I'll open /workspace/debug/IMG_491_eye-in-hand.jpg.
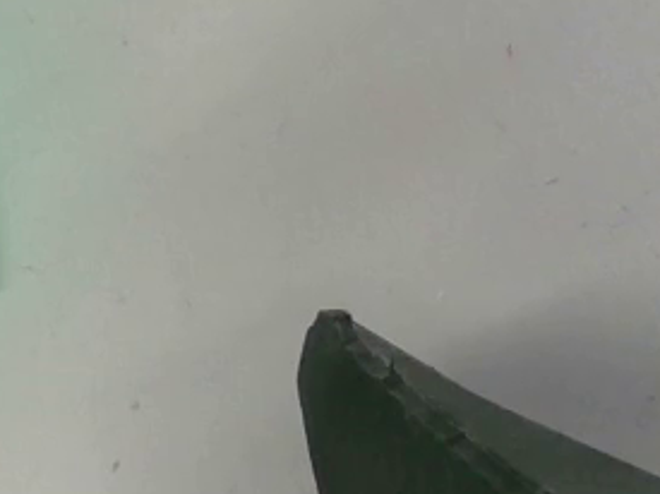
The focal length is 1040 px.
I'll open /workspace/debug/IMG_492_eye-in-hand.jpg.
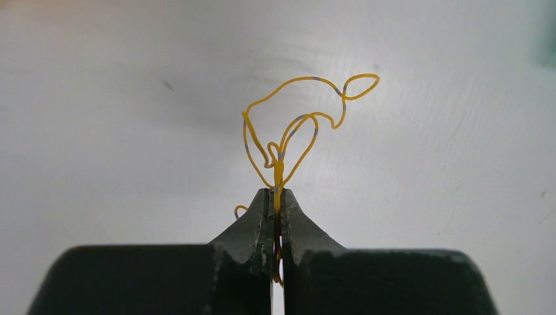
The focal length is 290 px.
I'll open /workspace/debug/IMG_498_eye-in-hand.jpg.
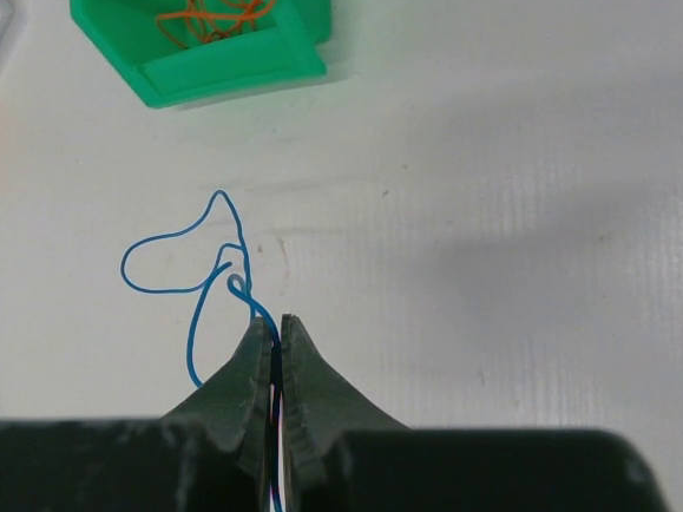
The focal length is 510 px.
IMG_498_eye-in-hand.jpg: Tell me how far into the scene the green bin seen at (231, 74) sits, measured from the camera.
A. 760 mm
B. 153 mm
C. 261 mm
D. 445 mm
C
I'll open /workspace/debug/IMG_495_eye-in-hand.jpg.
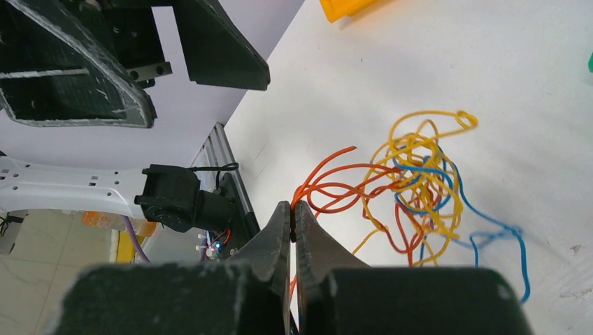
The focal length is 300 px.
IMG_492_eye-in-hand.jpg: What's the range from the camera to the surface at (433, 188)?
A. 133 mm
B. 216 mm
B
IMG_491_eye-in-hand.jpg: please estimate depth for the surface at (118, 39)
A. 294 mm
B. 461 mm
A
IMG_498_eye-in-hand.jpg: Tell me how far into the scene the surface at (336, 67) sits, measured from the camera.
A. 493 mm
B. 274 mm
B
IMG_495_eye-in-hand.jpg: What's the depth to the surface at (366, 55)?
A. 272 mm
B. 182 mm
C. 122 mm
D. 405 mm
D
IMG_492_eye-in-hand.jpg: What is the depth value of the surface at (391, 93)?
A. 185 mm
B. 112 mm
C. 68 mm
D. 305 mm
A
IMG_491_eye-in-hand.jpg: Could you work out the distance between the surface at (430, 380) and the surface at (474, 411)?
12 mm
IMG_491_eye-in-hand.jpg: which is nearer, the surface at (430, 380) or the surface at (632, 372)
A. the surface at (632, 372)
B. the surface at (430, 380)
B
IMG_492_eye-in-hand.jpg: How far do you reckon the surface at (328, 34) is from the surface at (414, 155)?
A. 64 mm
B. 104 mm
B
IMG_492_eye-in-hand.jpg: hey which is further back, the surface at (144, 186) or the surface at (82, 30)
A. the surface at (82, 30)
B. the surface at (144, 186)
B
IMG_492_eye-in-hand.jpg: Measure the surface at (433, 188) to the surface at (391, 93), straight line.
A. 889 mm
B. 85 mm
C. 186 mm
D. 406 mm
B
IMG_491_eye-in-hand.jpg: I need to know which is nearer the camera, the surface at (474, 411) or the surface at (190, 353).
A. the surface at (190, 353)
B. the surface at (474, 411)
B
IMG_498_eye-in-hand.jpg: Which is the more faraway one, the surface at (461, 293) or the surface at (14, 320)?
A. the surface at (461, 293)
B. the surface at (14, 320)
B
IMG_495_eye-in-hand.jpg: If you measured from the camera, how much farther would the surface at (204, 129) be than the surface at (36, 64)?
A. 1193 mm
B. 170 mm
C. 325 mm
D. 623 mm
D
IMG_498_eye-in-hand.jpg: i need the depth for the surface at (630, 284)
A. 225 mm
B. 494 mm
A
